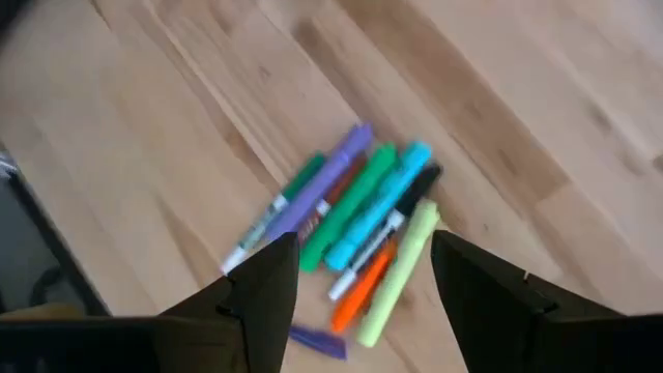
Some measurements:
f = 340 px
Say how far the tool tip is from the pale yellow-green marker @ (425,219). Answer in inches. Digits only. 6.1
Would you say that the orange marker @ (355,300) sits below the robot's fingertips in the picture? yes
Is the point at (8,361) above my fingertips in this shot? no
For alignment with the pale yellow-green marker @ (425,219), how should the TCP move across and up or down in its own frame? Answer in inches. 2.2 to the right and 2.2 down
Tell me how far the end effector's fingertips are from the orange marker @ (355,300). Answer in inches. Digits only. 6.9
